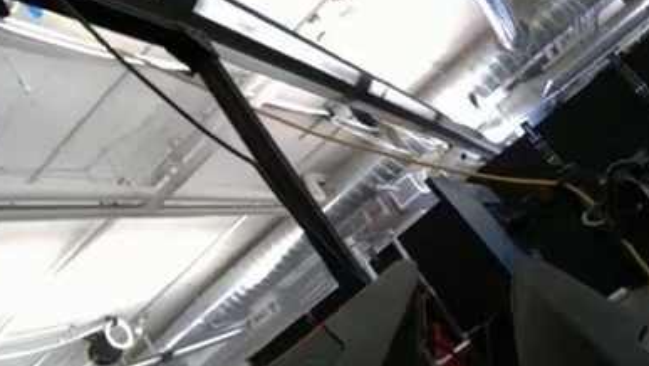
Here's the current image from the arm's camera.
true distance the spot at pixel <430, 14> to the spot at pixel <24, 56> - 235 cm
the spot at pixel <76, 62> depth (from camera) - 266 cm
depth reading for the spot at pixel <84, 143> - 309 cm
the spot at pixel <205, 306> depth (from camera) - 502 cm
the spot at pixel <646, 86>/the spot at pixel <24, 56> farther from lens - the spot at pixel <646, 86>
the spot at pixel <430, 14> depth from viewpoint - 365 cm
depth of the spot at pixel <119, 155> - 334 cm
